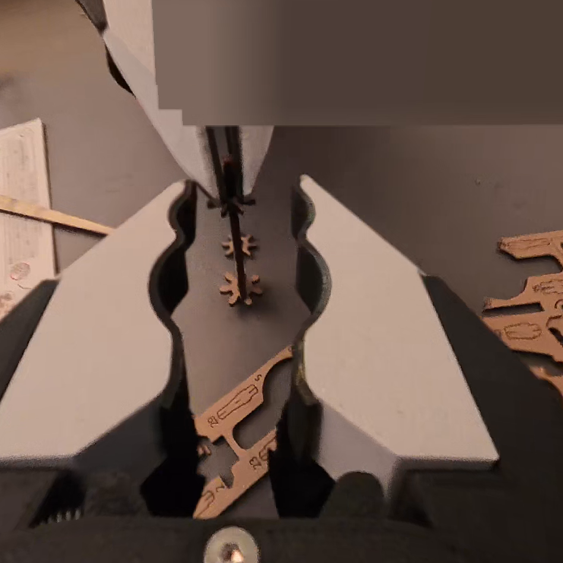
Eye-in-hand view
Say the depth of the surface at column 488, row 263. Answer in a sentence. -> The surface at column 488, row 263 appears at a camera distance of 8.2 in.
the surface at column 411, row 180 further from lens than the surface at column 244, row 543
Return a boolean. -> true
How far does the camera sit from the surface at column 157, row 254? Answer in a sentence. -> Measured from the camera, the surface at column 157, row 254 is 3.9 in away.
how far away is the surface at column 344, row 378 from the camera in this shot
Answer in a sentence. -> Seen from the camera, the surface at column 344, row 378 lies at a depth of 3.0 in.
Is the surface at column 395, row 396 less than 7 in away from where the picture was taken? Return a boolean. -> true
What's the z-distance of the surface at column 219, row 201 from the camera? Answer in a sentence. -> Seen from the camera, the surface at column 219, row 201 lies at a depth of 5.5 in.
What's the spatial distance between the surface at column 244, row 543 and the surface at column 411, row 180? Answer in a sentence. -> The segment joining the surface at column 244, row 543 and the surface at column 411, row 180 has a length of 8.0 in.
